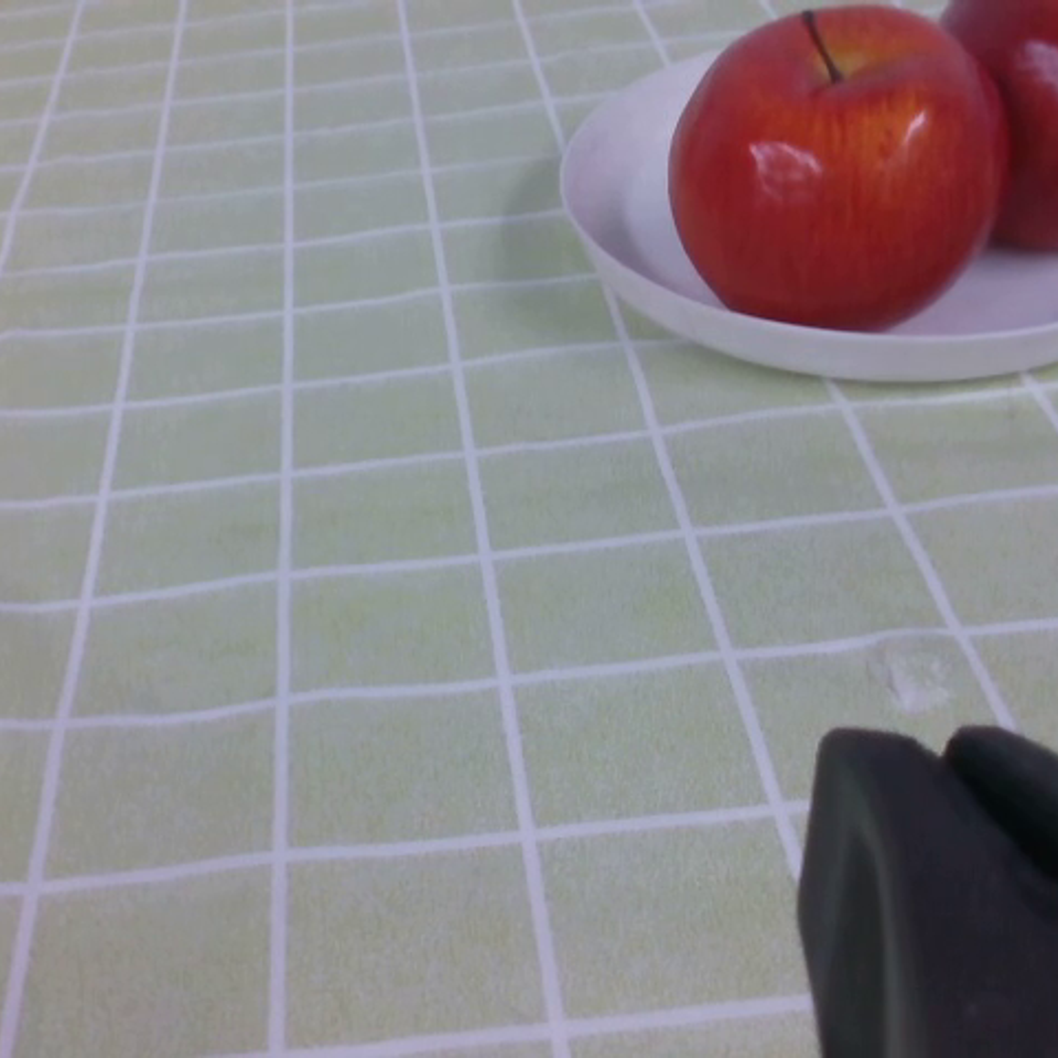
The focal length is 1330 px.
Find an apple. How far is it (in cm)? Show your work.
Location: (840, 142)
Edge pixels: (670, 151), (1004, 179)
Size in the image = √((1004 − 670)² + (179 − 151)²) = 335 px
True size ≈ 7.9 cm
Distance from the camera = focal length × true size ÷ size in the image = 1330 × 7.9 ÷ 335 = 31.4 cm
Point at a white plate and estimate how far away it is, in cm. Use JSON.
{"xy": [1021, 309], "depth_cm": 35.9}
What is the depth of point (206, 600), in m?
0.318
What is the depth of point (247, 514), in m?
0.339
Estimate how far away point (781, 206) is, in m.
0.317
